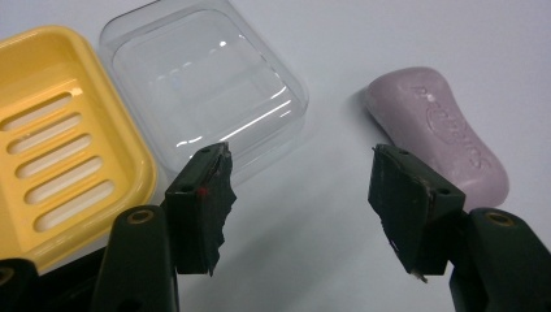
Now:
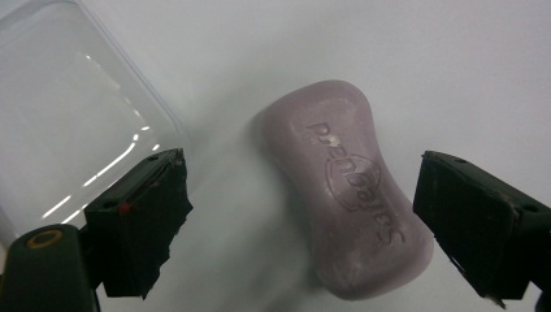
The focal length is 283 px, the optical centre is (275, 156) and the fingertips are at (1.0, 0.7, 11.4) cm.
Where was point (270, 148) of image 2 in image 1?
[378, 105]
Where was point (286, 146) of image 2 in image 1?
[394, 100]
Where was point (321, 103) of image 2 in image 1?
[419, 74]
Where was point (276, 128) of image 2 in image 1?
[384, 89]
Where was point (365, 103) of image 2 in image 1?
[447, 81]
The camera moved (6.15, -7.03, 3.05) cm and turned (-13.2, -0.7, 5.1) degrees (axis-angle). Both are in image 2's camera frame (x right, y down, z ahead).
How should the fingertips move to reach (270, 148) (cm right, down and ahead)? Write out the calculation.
In image 1: (378, 105)
Lens distortion: small
Corrected for the turn = (378, 105) rotated by (13.2, 0.7, -5.1) degrees = (382, 23)
Shift in y = 23 - 148 = -125 px
Pixels from centre = 23 - 156 = -133 px
Depth = (focal length * move down - pixels from centre * move ahead) / shift = (283 * (-7.03) - (-133) * 3.05) / (-125) = (-1989.49 - (-405.65)) / (-125) = -1583.84 / (-125) = 12.7 cm
Right of the camera = (x - centre x) * depth / focal length = (270 - 275) * 12.7 / 283 = -0.2 cm
Down from the camera = (y - centre y) * depth / focal length = (148 - 156) * 12.7 / 283 = -0.4 cm
Offset = (right, down, depth) - fingertips = (-0.2, -0.4, 12.7) - (1.0, 0.7, 11.4) = (-1.2, -1.1, 1.3) cm
Would the fingertips close on that exact spot? no
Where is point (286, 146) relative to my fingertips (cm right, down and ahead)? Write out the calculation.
In image 1: (394, 100)
Lens distortion: small
Corrected for the turn = (394, 100) rotated by (13.2, 0.7, -5.1) degrees = (399, 15)
Shift in y = 15 - 146 = -131 px
Pixels from centre = 15 - 156 = -141 px
Depth = (focal length * move down - pixels from centre * move ahead) / shift = (283 * (-7.03) - (-141) * 3.05) / (-131) = (-1989.49 - (-430.05)) / (-131) = -1559.44 / (-131) = 11.9 cm
Right of the camera = (x - centre x) * depth / focal length = (286 - 275) * 11.9 / 283 = 0.5 cm
Down from the camera = (y - centre y) * depth / focal length = (146 - 156) * 11.9 / 283 = -0.4 cm
Offset = (right, down, depth) - fingertips = (0.5, -0.4, 11.9) - (1.0, 0.7, 11.4) = (-0.5, -1.1, 0.5) cm
Would the fingertips close on that exact spot? maybe
